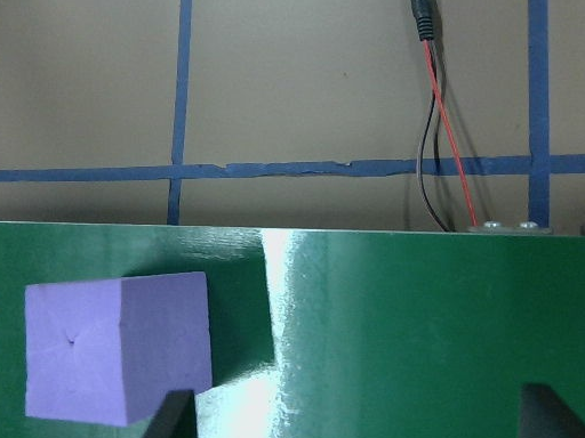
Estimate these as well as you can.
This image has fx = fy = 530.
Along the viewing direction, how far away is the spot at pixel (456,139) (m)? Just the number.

0.293

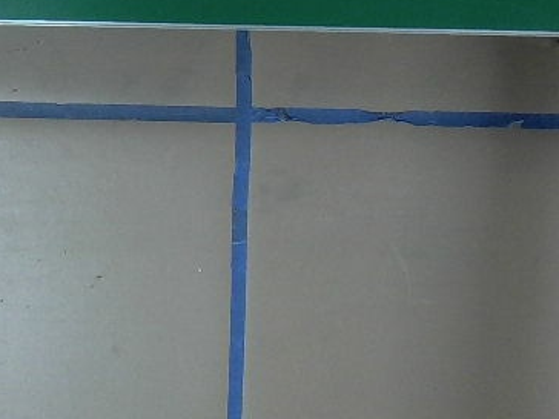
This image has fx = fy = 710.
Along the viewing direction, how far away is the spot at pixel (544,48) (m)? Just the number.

0.468

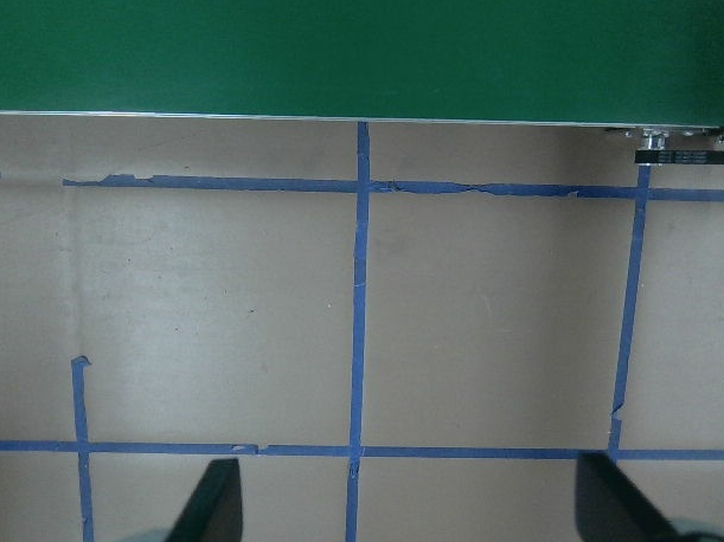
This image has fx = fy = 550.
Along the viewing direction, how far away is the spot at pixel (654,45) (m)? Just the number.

0.380

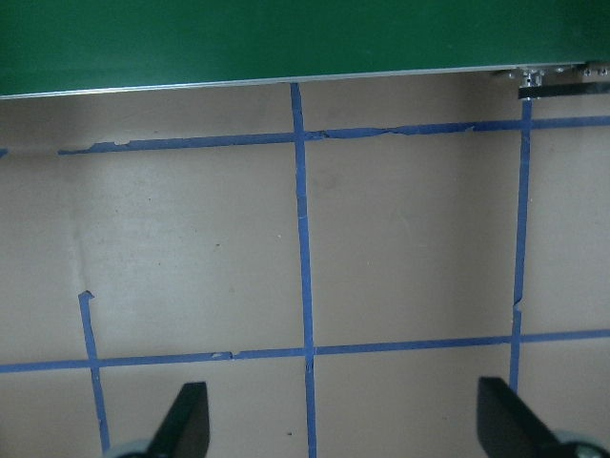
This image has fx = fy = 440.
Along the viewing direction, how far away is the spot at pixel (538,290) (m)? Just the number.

0.494

